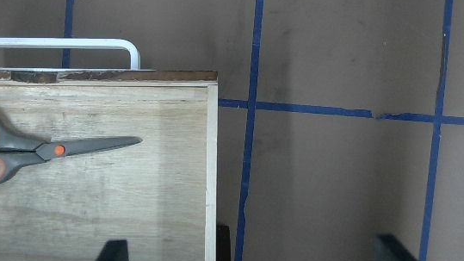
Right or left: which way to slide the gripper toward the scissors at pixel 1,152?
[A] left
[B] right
A
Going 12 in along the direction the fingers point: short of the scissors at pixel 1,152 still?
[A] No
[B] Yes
A
